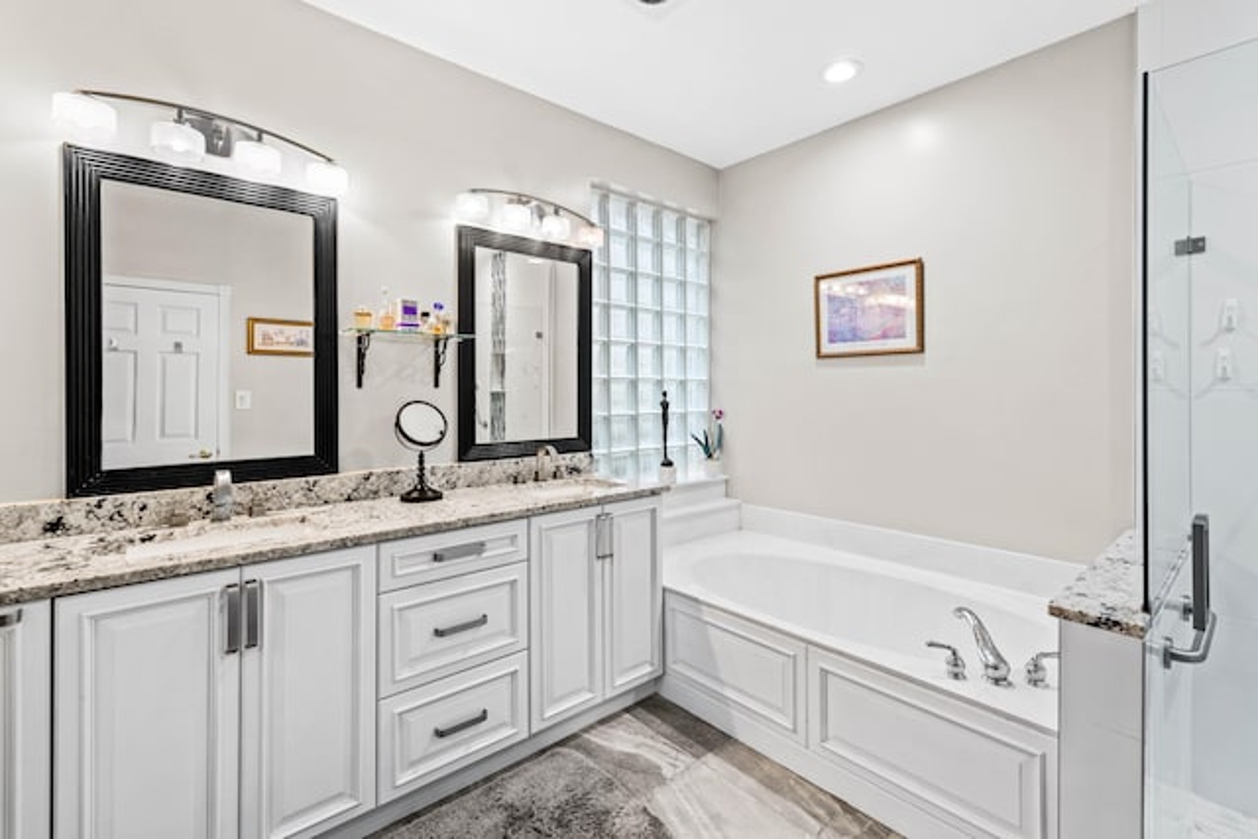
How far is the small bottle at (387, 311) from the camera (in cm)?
223.2
